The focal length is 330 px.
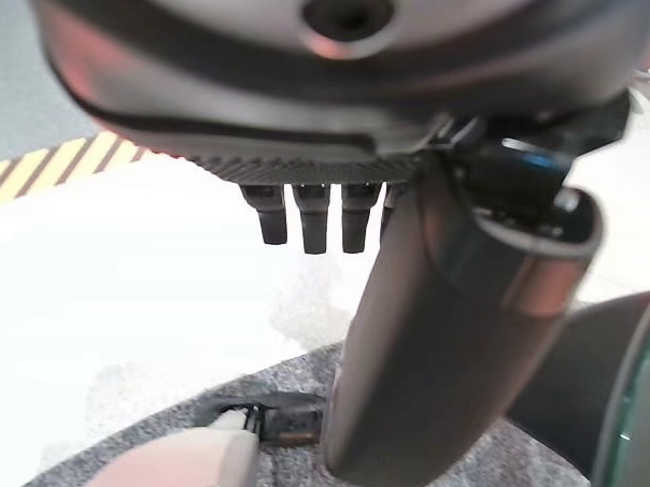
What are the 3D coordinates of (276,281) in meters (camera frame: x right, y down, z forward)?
(-0.081, 0.064, 0.539)

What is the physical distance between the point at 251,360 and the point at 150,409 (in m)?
0.147

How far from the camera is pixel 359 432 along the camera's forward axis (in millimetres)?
67

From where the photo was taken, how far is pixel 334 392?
79mm

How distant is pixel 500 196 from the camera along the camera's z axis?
0.170ft

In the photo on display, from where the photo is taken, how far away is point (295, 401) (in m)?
0.446

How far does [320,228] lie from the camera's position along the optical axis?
184 mm

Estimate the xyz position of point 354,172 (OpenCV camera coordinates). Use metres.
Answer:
(0.006, -0.015, 0.072)

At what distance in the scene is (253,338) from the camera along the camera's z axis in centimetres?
50.1

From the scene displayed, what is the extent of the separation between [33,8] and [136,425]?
53.5cm

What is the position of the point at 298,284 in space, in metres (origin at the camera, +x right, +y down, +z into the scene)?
(-0.044, 0.070, 0.541)

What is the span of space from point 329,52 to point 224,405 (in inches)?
18.89

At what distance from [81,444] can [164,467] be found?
1.141ft

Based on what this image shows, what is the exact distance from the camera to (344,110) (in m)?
0.053

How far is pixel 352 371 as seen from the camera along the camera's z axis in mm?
67

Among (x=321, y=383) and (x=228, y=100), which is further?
(x=321, y=383)

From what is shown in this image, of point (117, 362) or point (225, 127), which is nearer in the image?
point (225, 127)

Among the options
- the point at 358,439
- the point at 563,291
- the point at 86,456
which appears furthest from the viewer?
the point at 86,456

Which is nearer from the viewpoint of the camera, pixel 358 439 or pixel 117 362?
pixel 358 439

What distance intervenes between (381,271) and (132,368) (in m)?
0.528

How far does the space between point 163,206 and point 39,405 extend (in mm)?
329

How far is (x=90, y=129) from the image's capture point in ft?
2.042

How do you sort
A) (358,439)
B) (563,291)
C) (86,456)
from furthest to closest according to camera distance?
1. (86,456)
2. (358,439)
3. (563,291)
